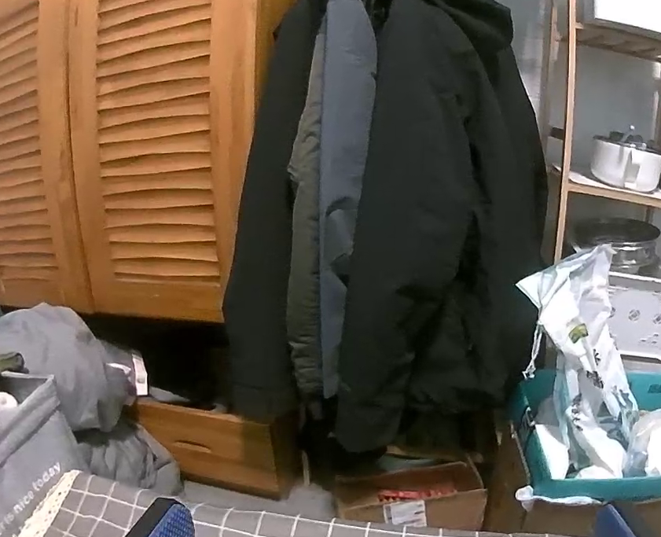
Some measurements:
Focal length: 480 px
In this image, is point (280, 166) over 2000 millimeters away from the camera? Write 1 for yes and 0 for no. 0
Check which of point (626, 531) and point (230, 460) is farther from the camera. Point (230, 460) is deeper.
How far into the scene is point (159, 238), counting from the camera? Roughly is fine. Roughly 829 millimeters.
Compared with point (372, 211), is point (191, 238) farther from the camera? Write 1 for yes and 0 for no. 1
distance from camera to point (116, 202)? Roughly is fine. The depth is 828 millimeters.
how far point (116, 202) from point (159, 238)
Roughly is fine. Close to 115 millimeters.
